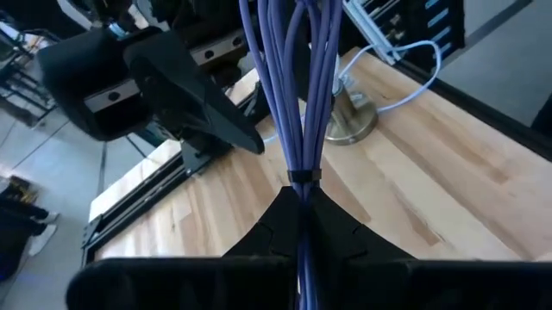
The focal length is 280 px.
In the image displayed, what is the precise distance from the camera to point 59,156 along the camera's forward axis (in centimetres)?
383.7

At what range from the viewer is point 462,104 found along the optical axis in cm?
37.6

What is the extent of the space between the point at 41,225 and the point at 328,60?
12.778 ft

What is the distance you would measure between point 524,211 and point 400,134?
0.548ft

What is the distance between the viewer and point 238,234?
458 mm

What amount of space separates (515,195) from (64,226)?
3.466 metres

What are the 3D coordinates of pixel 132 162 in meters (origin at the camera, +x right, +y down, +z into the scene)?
(-1.421, 0.044, 2.714)

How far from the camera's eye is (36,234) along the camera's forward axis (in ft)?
9.701

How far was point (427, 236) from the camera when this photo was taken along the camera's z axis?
317mm

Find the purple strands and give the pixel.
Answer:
(293, 95)

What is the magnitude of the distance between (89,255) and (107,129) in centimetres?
59.5

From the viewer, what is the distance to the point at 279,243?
64mm

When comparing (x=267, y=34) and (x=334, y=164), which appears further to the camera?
(x=334, y=164)

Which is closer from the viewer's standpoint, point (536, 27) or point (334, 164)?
point (334, 164)

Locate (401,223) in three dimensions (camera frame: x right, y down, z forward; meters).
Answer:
(0.151, 0.080, 0.339)

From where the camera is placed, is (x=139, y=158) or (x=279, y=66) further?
(x=139, y=158)

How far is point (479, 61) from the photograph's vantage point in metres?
1.427

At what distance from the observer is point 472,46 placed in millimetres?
1498
